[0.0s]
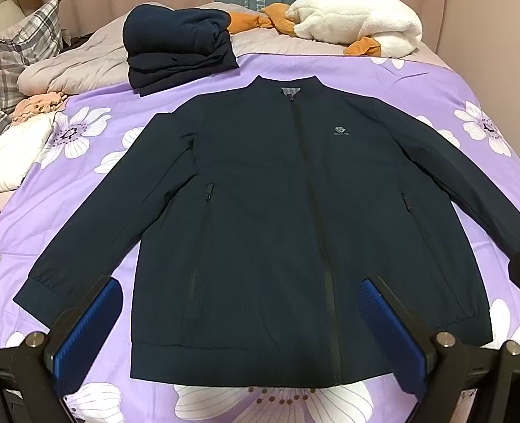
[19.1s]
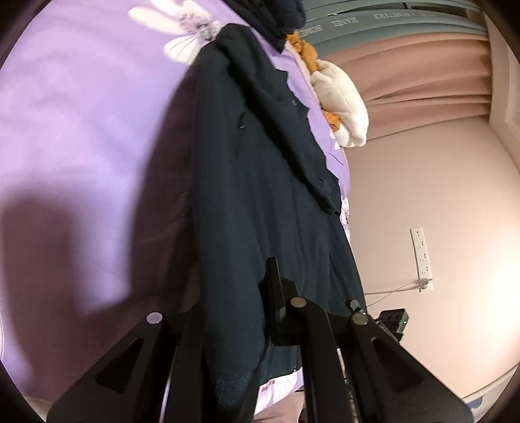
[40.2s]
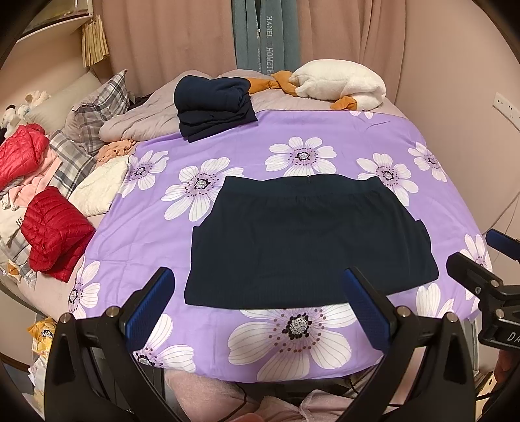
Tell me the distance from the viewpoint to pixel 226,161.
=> Approx. 615mm.
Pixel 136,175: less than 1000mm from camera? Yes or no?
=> Yes.
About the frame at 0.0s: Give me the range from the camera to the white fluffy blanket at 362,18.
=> Approx. 680mm.
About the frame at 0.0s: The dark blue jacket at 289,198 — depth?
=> Approx. 412mm.
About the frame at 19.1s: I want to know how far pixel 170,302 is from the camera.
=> Approx. 108mm.
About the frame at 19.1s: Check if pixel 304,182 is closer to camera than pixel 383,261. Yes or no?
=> Yes.
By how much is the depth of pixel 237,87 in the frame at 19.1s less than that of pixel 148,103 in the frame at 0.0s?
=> 389mm.
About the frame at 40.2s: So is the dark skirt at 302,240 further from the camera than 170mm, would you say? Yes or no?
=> Yes.
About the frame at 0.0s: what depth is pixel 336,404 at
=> Approx. 242mm.
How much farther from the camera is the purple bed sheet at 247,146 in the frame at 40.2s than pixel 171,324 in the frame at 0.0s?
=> 367mm.
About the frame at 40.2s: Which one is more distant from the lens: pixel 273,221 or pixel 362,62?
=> Pixel 362,62.
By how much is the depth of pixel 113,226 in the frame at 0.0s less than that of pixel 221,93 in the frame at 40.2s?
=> 270mm.
